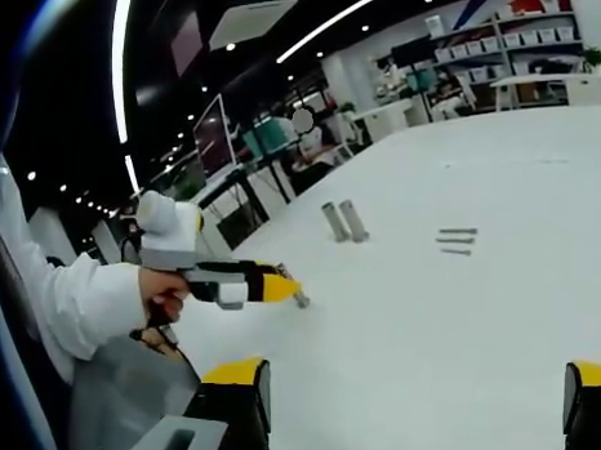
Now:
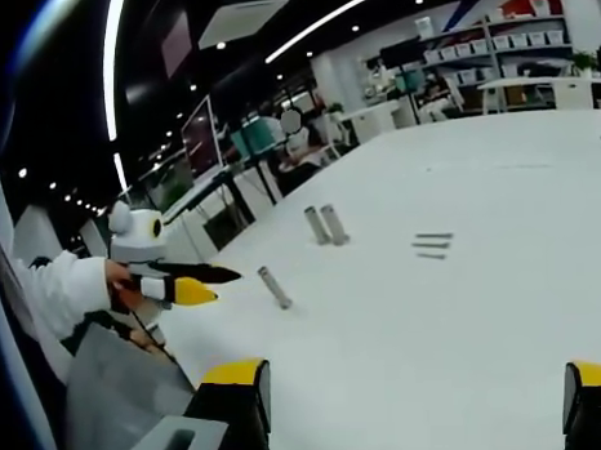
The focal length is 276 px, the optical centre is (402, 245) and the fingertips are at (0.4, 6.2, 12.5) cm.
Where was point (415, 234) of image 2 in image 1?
[439, 229]
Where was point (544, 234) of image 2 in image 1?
[568, 229]
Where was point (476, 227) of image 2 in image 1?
[496, 222]
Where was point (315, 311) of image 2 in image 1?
[333, 310]
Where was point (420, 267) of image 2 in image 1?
[442, 264]
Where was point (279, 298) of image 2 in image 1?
[296, 297]
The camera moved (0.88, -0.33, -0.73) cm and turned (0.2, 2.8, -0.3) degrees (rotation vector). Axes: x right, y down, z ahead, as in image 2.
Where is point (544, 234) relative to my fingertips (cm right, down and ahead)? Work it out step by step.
Match in image 1: (568, 229)
Lens distortion: too large to triangulate
Depth by eye ≈ 29.7 cm
Right of the camera ≈ 16.8 cm
Down from the camera ≈ -1.4 cm
From the fingertips = (right, down, depth) - fingertips = (16.8, -1.4, 29.7) - (0.4, 6.2, 12.5) = (16.4, -7.6, 17.2) cm
Would closing now pinch that exact spot? no
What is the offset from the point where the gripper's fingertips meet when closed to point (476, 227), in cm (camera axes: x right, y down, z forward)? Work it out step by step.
Match in image 1: (496, 222)
Lens distortion: small
Without the rotation = (496, 222) rotated by (-0.2, -2.8, 0.3) degrees = (481, 224)
Parallax in x = 481 - 476 = 5 px, too small to triangulate
Depth by eye ≈ 35.2 cm
Right of the camera ≈ 9.6 cm
Down from the camera ≈ -2.4 cm
From the fingertips = (right, down, depth) - fingertips = (9.6, -2.4, 35.2) - (0.4, 6.2, 12.5) = (9.2, -8.6, 22.7) cm
Would closing now pinch that exact spot? no
